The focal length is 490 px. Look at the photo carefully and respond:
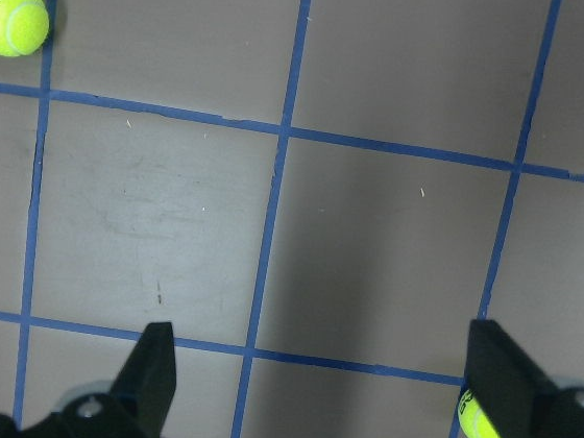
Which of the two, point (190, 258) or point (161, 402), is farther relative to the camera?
point (190, 258)

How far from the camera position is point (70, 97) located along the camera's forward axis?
0.47 m

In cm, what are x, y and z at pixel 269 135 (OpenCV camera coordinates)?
(-2.2, -8.4, 48.7)

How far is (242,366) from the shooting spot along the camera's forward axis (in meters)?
0.53

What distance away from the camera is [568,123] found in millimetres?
494

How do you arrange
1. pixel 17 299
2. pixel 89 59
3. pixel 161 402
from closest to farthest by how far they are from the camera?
pixel 161 402 → pixel 89 59 → pixel 17 299

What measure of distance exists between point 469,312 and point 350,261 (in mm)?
140

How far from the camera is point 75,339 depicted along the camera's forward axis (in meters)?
0.52

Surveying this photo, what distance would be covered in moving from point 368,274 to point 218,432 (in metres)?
0.24

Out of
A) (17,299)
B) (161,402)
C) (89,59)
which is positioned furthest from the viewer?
(17,299)

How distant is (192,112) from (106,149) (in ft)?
0.31

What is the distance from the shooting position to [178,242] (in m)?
0.50

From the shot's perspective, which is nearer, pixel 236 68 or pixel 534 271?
pixel 236 68

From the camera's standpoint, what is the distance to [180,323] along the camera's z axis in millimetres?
517

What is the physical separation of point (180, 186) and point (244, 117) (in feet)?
0.31

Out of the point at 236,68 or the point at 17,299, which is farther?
the point at 17,299

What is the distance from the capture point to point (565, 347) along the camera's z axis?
0.54 meters

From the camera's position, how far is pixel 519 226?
1.676ft

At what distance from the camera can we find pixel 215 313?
0.52 m

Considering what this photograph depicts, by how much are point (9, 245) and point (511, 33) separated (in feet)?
1.79

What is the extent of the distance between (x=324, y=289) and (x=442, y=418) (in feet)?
0.66

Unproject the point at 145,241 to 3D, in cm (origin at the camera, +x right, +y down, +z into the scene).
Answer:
(-15.1, 2.3, 50.1)

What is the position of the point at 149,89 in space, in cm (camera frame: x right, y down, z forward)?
(-14.0, -12.8, 47.6)
